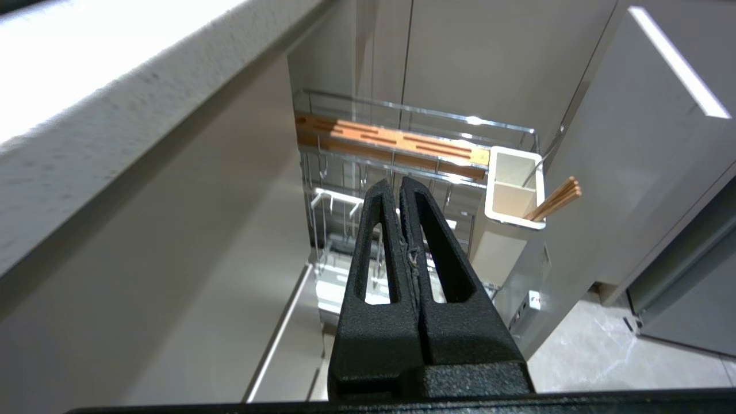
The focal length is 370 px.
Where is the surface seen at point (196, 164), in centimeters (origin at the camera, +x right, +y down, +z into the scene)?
(-12.3, -3.5, 26.9)

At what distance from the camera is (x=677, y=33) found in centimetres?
56.0

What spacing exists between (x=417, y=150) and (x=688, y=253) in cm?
71.1

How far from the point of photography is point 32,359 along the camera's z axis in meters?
0.175

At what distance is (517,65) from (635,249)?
54.4cm

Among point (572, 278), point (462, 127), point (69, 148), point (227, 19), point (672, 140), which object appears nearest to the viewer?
point (69, 148)

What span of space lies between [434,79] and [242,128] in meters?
0.509

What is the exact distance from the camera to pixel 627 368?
884 mm

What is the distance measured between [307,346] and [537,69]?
2.132 ft

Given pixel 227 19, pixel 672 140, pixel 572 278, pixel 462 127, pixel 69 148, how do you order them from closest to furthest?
pixel 69 148 → pixel 227 19 → pixel 672 140 → pixel 572 278 → pixel 462 127

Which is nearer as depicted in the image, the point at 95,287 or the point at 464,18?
the point at 95,287

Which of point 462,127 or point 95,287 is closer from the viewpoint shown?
point 95,287

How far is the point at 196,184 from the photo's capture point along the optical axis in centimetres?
27.4

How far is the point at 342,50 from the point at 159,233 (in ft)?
1.734

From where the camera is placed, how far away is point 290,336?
0.564m

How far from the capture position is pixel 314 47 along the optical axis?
0.673 meters

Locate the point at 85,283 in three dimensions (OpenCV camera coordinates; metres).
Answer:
(-0.149, 0.037, 0.196)

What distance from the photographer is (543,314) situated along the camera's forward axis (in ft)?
1.959

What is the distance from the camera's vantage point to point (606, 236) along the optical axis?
1.441 ft

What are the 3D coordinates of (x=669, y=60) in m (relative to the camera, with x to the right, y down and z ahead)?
(0.316, -0.158, 0.380)

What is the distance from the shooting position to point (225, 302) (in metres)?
0.352

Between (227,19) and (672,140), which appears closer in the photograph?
(227,19)

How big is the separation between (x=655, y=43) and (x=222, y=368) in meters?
0.588
